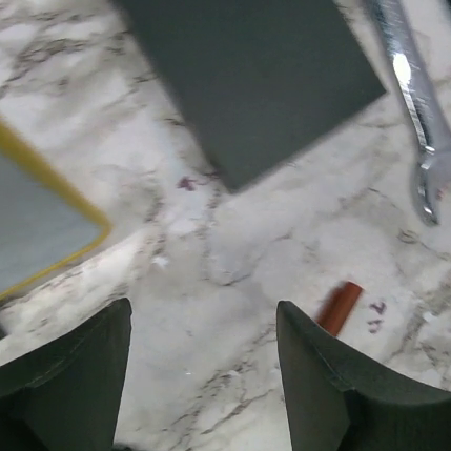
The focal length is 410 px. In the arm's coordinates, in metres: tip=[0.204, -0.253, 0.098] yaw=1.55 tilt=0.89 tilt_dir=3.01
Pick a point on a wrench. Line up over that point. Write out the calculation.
Wrench: at (444, 163)
Where the gripper would land: (190, 291)
Gap right in the image ≈ 0.152 m
Gap up in the image ≈ 0.075 m
Image right, in the arm's axes = (cos(yaw), sin(yaw)) = (cos(1.55), sin(1.55)) = (0.021, 1.000)
Image up, in the arm's axes = (-sin(yaw), cos(yaw)) = (-1.000, 0.021)
Move = gap right · image right + gap up · image up = 0.152 · (0.021, 1.000) + 0.075 · (-1.000, 0.021) = (-0.072, 0.154) m
Goal = tip + move = (0.204, -0.253) + (-0.072, 0.154) = (0.132, -0.099) m
Length of the move = √((-0.072)² + 0.154²) = 0.170 m
Already lined up (within 0.02 m)? 0.170 ≥ 0.02, so no
